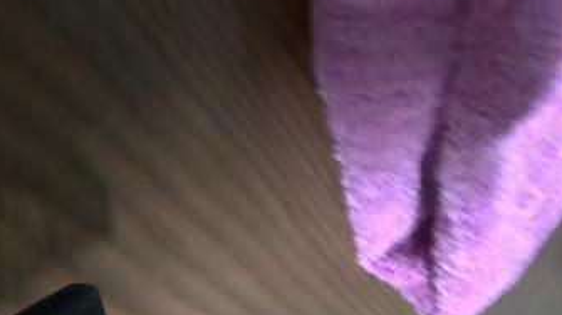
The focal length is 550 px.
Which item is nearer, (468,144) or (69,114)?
(69,114)

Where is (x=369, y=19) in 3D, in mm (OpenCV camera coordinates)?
(19, -29, 110)

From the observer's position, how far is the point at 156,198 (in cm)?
12.2

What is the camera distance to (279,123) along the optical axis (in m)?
0.135

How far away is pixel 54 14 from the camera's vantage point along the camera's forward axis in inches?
3.55

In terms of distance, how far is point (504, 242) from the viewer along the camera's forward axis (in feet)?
0.544

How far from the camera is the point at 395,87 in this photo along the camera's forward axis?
0.122 metres

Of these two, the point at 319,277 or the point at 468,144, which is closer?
the point at 468,144

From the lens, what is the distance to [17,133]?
96mm

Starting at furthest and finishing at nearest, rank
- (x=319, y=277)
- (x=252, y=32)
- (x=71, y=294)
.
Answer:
(x=319, y=277)
(x=252, y=32)
(x=71, y=294)

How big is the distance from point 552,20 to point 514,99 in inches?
0.77

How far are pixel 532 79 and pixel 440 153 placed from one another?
32mm

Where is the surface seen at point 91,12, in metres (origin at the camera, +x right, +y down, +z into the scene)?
(-0.032, -0.024, 0.094)

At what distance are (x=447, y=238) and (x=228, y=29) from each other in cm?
8.7

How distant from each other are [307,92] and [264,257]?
4.9 centimetres

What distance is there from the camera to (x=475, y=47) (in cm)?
11.0

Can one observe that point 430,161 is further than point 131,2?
Yes

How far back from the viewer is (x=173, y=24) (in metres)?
0.105

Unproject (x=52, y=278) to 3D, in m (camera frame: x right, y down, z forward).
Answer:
(-0.044, 0.024, 0.114)

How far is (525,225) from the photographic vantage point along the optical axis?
174 millimetres

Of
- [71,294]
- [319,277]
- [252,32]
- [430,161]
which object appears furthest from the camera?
[319,277]
